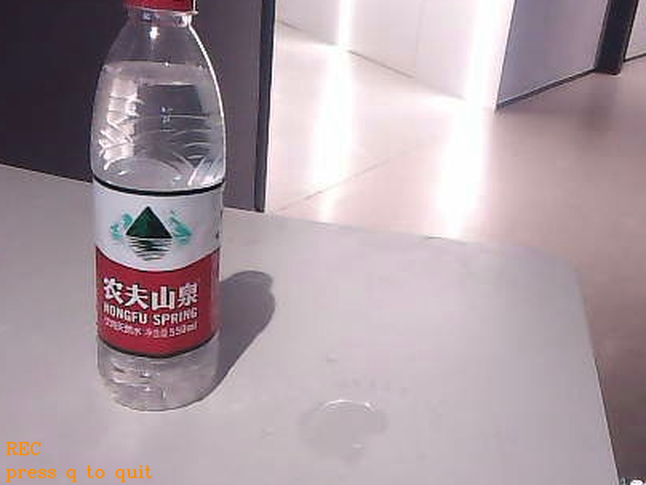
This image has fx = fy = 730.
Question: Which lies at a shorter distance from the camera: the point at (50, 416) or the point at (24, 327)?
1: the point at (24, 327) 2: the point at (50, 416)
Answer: 2

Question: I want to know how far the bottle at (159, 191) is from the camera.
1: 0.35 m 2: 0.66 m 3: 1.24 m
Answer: 1

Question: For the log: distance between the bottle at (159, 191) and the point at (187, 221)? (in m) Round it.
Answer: 0.02 m

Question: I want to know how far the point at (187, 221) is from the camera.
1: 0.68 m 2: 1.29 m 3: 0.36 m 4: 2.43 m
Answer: 3

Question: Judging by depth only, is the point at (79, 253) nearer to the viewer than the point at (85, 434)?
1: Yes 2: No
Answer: 2

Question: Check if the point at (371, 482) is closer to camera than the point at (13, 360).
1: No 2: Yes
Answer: 2

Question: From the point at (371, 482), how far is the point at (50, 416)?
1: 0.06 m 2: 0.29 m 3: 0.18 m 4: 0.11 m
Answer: 3

